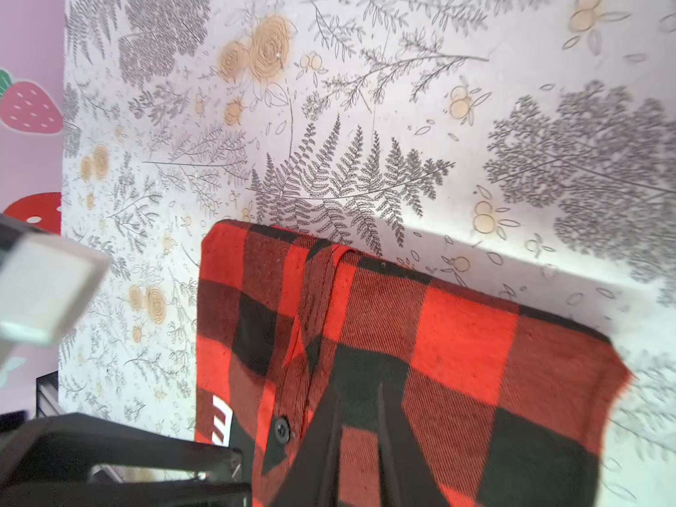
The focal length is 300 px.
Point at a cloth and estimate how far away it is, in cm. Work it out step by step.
Location: (314, 315)
Opposite edges: (196, 348), (600, 447)
Apparent size = √((600 - 196)² + (447 - 348)²) = 416 px
Physical size ≈ 24.4 cm
Distance = focal length · physical size / apparent size = 300 · 24.4 / 416 = 17.6 cm
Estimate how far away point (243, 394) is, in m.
0.200
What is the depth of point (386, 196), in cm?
19.0
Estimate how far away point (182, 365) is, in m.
0.303
